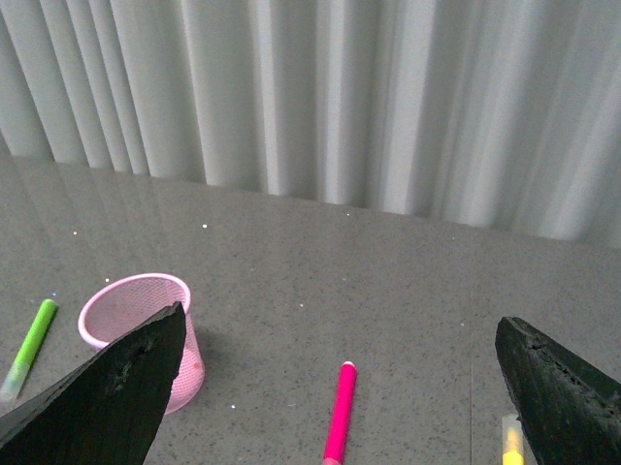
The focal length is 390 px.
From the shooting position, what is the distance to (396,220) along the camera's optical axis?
0.654 meters

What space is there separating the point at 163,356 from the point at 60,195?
785 mm

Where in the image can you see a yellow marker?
(511, 444)

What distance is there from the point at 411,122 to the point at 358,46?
5.52 inches

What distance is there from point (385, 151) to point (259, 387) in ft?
1.453

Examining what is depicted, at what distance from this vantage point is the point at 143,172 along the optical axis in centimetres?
82.3

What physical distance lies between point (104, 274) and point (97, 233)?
0.398 ft

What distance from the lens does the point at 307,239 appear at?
1.953 feet

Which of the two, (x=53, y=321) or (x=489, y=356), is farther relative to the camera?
(x=53, y=321)

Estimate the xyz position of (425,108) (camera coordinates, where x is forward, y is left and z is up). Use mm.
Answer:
(583, -174, 195)

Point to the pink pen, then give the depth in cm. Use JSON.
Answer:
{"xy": [341, 413], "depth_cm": 34.0}

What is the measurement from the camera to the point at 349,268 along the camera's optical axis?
0.532 metres

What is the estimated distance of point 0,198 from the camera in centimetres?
71.5

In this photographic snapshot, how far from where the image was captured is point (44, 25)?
0.717 meters

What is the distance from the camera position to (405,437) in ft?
1.081

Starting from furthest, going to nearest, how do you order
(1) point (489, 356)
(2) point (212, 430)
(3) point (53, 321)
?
(3) point (53, 321)
(1) point (489, 356)
(2) point (212, 430)

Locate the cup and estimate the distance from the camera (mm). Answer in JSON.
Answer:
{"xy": [186, 378], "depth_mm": 351}

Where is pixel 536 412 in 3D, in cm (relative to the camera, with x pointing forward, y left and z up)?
(8.4, -5.0, -3.9)

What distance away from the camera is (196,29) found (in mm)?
615

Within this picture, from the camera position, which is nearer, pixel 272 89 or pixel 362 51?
pixel 362 51
